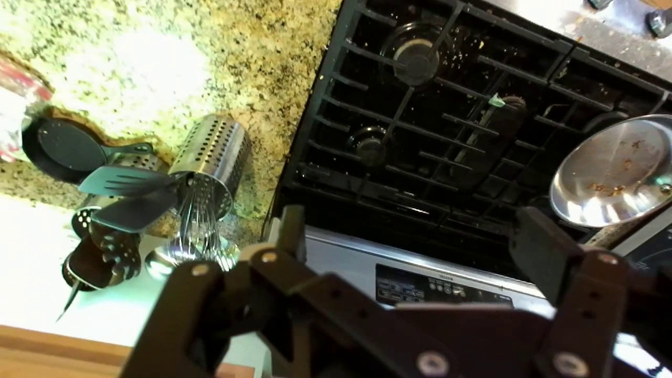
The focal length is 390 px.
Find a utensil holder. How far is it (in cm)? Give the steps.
Position in the image: (216, 147)
Edges: (182, 147), (241, 178)
Size in the image = sqrt((241 - 182)^2 + (178 - 147)^2) = 67 px
Actual size ≈ 11.6 cm
Depth = focal length * actual size / size in the image = 390 * 11.6 / 67 = 67.5 cm
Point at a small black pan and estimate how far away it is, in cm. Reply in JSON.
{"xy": [71, 147], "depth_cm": 80.0}
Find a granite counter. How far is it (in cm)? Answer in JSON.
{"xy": [263, 52], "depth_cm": 67.7}
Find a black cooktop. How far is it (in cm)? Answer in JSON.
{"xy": [436, 120], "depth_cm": 74.1}
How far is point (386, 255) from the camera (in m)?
0.807
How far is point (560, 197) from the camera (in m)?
0.805
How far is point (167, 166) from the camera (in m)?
0.837
